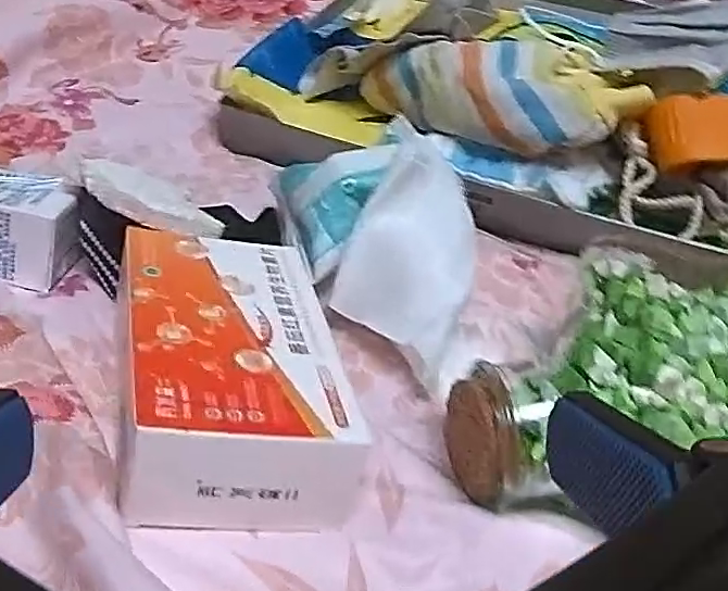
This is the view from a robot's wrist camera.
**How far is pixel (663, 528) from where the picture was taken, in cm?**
It's roughly 7.6 cm from the lens.

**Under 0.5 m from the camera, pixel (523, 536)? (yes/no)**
Yes

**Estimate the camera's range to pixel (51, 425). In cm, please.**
25.0 cm.

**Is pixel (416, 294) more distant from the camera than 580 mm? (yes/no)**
No

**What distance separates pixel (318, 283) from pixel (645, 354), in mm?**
That's roughly 154 mm.

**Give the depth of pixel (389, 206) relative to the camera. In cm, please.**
34.7 cm, roughly.

